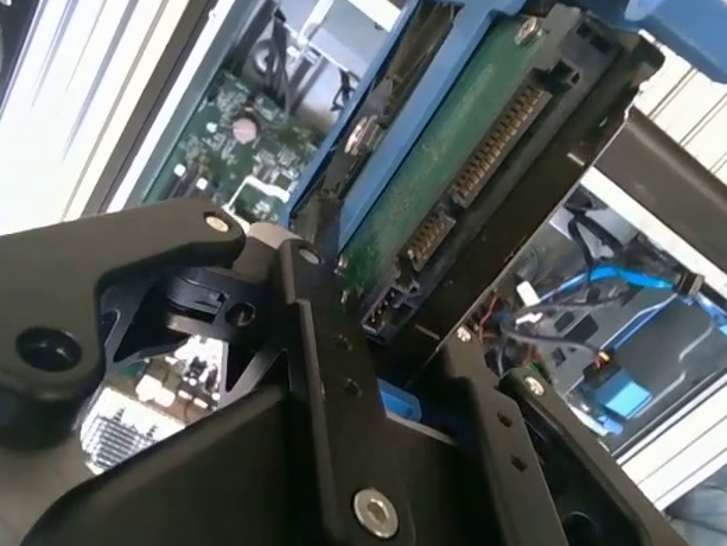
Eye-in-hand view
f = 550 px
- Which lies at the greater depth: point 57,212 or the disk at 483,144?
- Of the pair point 57,212 and the disk at 483,144, the one farther out is point 57,212.
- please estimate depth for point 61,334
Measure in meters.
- Point 61,334 lies at roughly 0.068 m from the camera.
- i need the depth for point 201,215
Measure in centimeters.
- Seen from the camera, point 201,215 lies at a depth of 10.9 cm.
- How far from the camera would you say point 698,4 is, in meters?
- In camera coordinates, point 698,4 has a depth of 0.083 m.
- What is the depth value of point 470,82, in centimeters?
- Looking through the camera, point 470,82 is about 12.0 cm away.
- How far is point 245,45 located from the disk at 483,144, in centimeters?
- The direct distance between point 245,45 and the disk at 483,144 works out to 38.2 cm.
